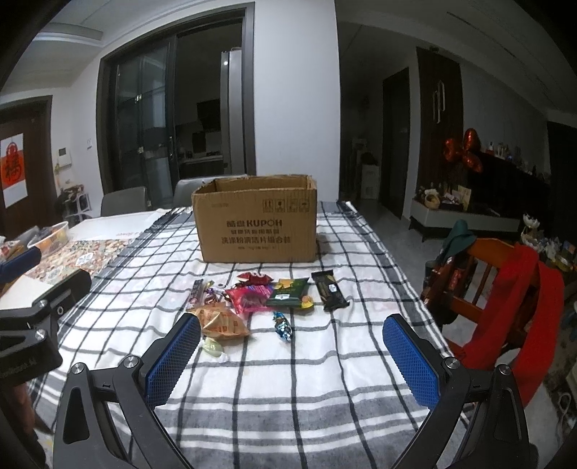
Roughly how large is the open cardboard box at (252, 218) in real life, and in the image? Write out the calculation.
Physical span: about 23.1 cm
Edge pixels: (194, 218), (316, 218)
Span in the image = 316 - 194 = 122 px
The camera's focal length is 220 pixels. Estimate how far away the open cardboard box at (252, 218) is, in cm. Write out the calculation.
Distance from the camera = focal length * physical span / span in the image = 220 * 23.1 / 122 = 41.7 cm
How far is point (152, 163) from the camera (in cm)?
156.0
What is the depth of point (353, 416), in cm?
17.3
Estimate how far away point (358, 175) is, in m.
3.42
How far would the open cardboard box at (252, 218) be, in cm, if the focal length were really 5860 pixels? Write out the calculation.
Distance from the camera = focal length * physical span / span in the image = 5860 * 23.1 / 122 = 1109.6 cm
